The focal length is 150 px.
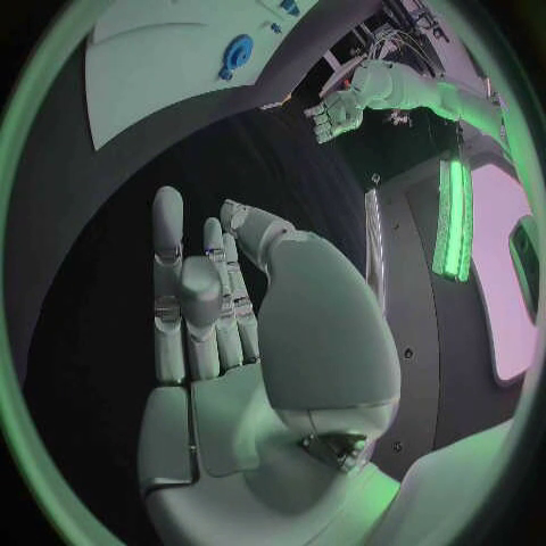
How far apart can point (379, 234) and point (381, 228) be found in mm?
112

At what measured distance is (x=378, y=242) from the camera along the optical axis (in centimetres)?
184.5

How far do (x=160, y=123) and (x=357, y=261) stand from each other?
2013 mm

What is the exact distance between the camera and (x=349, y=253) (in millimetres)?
1592

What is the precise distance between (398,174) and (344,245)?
1864 mm

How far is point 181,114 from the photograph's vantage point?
0.195 m

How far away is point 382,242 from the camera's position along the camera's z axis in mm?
1774

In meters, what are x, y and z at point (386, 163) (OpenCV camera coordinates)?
(2.007, -1.496, 1.948)

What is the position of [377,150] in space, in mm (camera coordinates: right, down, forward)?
(1834, -1655, 1938)

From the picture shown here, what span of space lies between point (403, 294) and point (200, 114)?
1.958 meters

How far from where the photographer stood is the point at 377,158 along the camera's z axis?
6.544 feet

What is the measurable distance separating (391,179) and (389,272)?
4.943ft

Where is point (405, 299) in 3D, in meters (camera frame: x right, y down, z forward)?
(1.435, 0.240, 1.241)

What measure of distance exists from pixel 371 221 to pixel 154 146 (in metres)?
2.681

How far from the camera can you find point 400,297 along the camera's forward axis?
1294 millimetres

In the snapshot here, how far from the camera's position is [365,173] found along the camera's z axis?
2187 mm

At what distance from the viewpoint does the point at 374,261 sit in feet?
5.869

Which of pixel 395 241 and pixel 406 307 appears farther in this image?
pixel 395 241

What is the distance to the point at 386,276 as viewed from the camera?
154.9cm
